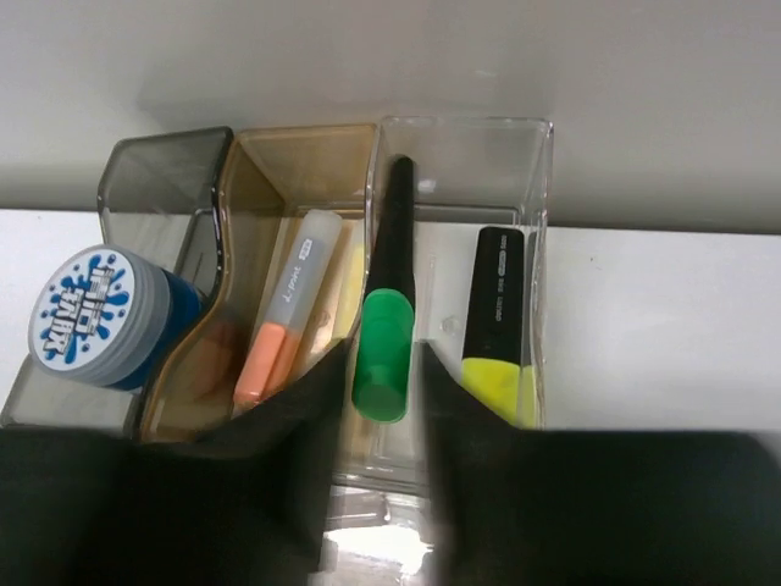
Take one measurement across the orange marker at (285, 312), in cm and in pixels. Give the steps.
Physical span ≈ 2.3 cm
Edges: (268, 305), (308, 321)
Apparent span = √((308 − 268)² + (321 − 305)²) = 43 px
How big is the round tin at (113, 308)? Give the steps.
Physical span ≈ 6.1 cm
Edges: (60, 377), (150, 263)
Apparent span = √((150 − 60)² + (377 − 263)²) = 145 px
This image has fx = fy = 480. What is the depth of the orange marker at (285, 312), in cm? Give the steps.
Depth = focal length × physical span ÷ apparent span = 480 × 2.3 ÷ 43 = 25.7 cm
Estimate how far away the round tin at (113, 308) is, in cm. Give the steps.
Depth = focal length × physical span ÷ apparent span = 480 × 6.1 ÷ 145 = 20.2 cm
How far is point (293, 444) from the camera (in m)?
0.08
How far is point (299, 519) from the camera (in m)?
0.08
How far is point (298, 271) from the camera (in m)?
0.27
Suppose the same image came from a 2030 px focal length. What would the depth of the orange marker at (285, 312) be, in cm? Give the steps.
Depth = focal length × physical span ÷ apparent span = 2030 × 2.3 ÷ 43 = 108.6 cm
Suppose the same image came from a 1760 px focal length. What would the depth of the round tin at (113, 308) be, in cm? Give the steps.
Depth = focal length × physical span ÷ apparent span = 1760 × 6.1 ÷ 145 = 74.0 cm
